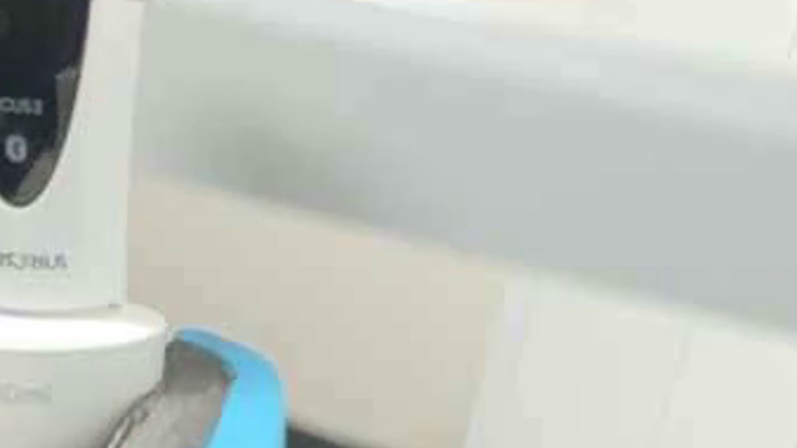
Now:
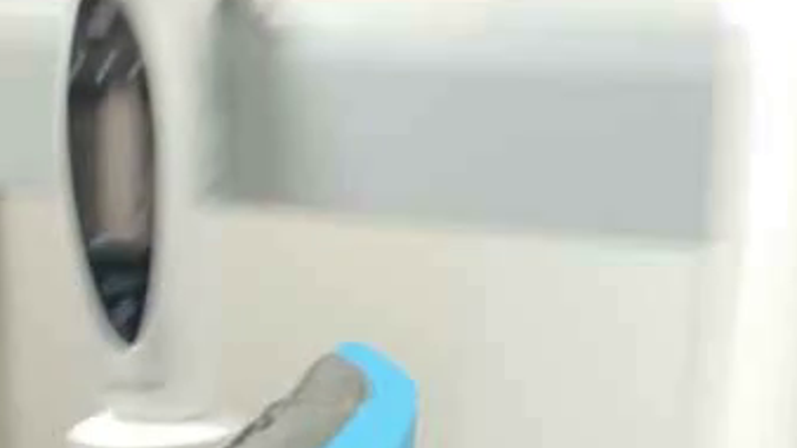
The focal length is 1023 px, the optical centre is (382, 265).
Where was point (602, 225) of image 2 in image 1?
[727, 316]
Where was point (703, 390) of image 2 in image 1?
out of view
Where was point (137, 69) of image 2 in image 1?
moved
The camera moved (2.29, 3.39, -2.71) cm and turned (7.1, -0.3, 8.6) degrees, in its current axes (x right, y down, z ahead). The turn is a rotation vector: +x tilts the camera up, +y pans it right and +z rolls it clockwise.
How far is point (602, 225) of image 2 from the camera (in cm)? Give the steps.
Same point in image 1: (727, 316)
Lens distortion: small
With the camera's turn undone = (727, 316) rotated by (-7.1, 0.3, -8.6) degrees = (750, 391)
Shift in y = 391 - 225 = 166 px
Pixels from centre = 391 - 265 = 126 px
Depth = (focal length * move down - pixels from centre * move ahead) / shift = (1023 * 3.39 - 126 * (-2.71)) / 166 = (3467.97 - (-341.46)) / 166 = 3809.43 / 166 = 22.9 cm
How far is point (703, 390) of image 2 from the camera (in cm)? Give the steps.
Same point in image 1: out of view, so can't triangulate
Depth: about 22.1 cm
